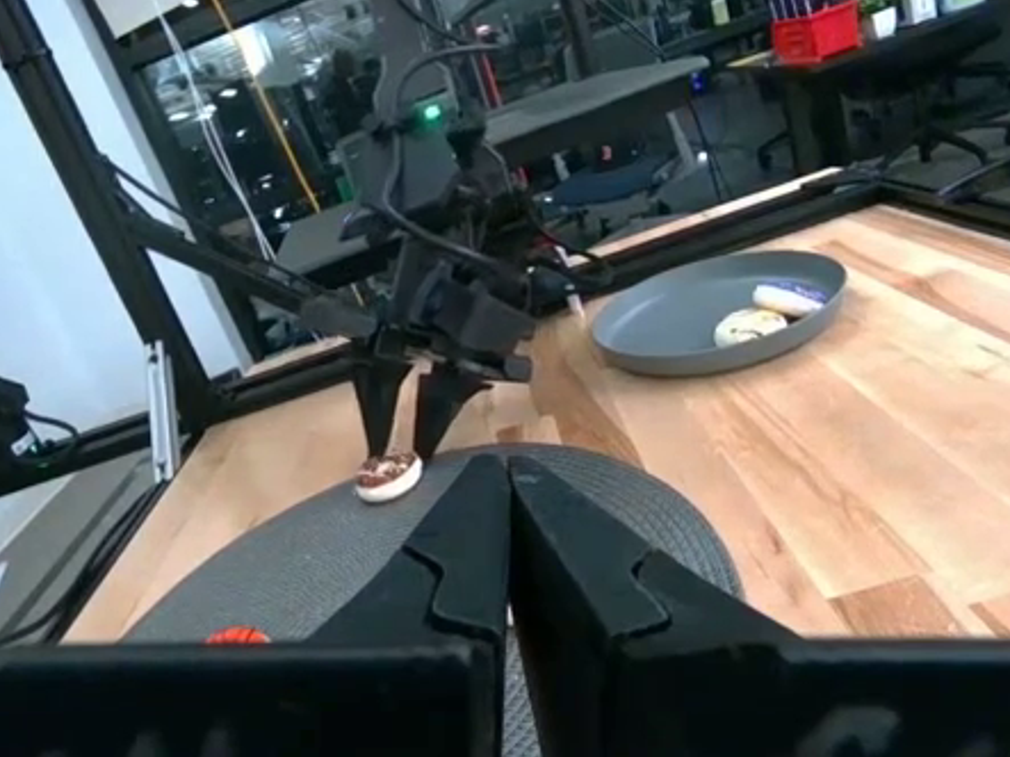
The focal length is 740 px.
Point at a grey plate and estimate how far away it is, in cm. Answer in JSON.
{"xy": [653, 324], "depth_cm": 61.8}
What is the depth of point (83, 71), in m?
3.482
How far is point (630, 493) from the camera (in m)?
0.416
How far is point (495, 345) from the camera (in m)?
0.504
